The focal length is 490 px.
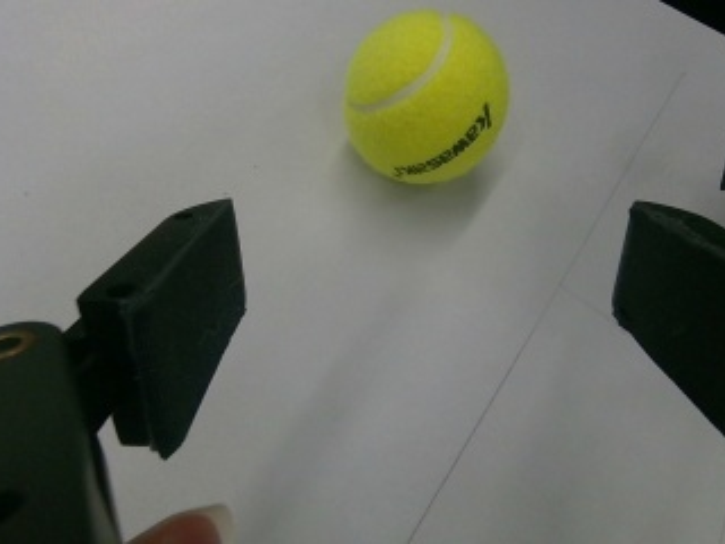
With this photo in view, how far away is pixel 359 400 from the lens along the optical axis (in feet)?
0.572

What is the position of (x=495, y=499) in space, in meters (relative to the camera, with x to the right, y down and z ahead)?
(0.045, 0.078, 0.164)

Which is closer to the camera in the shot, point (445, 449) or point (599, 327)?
point (445, 449)

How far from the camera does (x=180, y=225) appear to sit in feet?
0.302

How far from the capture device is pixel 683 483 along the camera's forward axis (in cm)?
17.3

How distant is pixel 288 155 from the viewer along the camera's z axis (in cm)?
22.1

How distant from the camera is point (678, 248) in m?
0.081

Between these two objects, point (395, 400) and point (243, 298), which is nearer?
point (243, 298)

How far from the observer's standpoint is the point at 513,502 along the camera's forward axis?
0.539 ft

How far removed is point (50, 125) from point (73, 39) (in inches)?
2.15

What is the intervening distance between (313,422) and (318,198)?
0.306ft

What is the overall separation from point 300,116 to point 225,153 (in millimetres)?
40

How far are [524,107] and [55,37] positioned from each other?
0.231 meters

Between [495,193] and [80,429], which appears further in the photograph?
[495,193]

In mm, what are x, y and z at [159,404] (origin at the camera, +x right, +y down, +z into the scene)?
(-30, 20, 77)

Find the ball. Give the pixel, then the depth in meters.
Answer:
(427, 96), 0.170 meters

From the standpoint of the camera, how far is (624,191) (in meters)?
0.236

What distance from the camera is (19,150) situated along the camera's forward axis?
0.208 m
